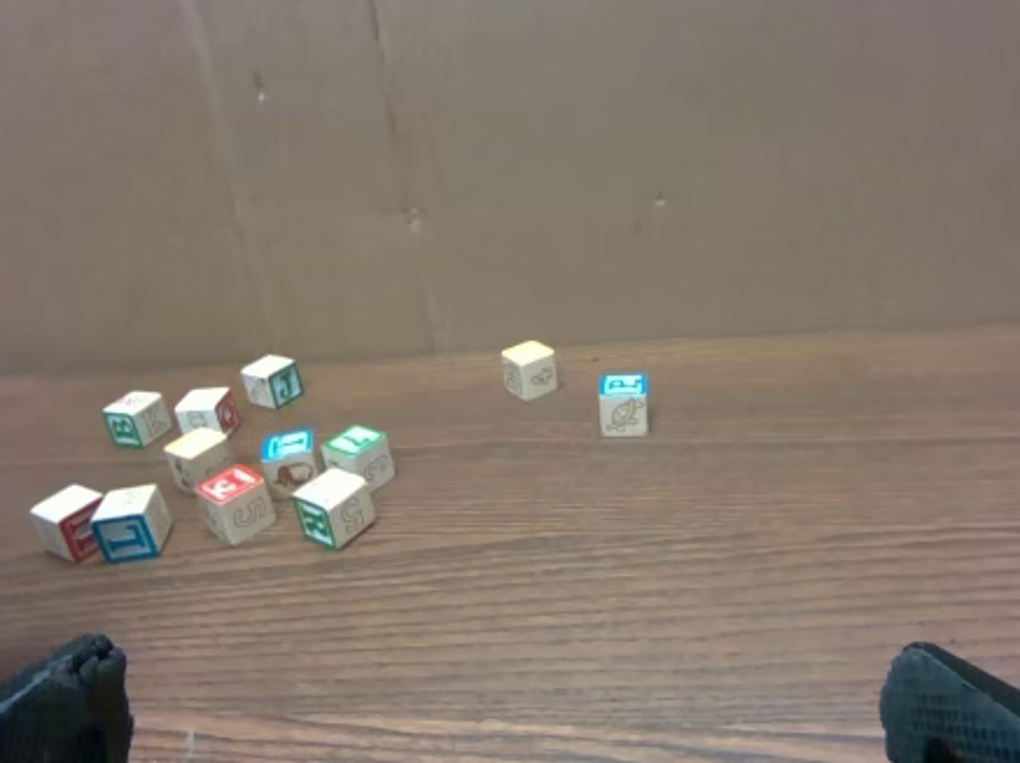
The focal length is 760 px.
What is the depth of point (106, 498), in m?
0.434
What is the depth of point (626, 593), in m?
0.358
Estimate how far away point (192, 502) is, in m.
0.477
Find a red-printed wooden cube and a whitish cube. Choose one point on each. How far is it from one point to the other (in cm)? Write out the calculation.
Red-printed wooden cube: at (236, 495), depth ≈ 42.6 cm
Whitish cube: at (355, 451), depth ≈ 45.1 cm
Offset across the image ≈ 6.6 cm
Depth offset = 45.1 - 42.6 = 2.5 cm
Distance = √(offset across the image² + depth offset²) = √(6.6² + 2.5²) = 7.1 cm
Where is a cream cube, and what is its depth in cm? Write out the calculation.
Position in the image: (334, 505)
Edge pixels: (301, 530), (369, 488)
Size in pixels = √((369 - 301)² + (530 - 488)²) = 80 px
Actual size ≈ 4.4 cm
Distance = focal length × actual size / size in pixels = 760 × 4.4 / 80 = 41.8 cm
